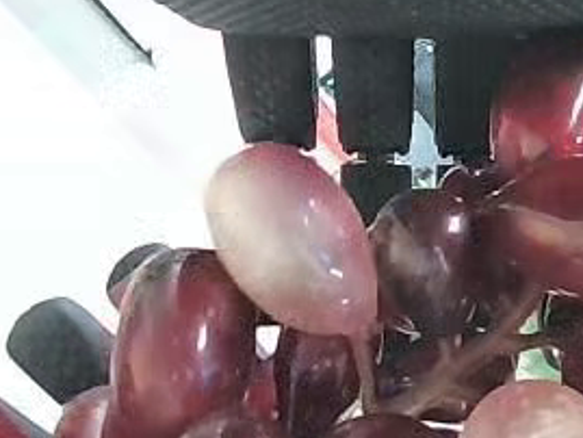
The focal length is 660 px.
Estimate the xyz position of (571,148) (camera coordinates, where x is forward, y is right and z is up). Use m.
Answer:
(0.087, 0.039, 0.010)

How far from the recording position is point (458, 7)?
7.0cm

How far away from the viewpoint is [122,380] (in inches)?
3.38

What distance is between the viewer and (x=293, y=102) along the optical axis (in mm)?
123

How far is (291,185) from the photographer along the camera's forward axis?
0.08 metres

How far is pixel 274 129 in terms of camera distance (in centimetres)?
12.8

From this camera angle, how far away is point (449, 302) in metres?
0.08

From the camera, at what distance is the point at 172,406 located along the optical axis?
0.08 meters

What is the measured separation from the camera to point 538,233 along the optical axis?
0.250 feet

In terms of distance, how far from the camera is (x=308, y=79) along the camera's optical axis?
12.2 centimetres

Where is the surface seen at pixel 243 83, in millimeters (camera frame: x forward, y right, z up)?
(118, -8, 23)

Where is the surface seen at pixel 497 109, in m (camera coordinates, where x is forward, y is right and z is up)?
(0.096, 0.031, 0.017)
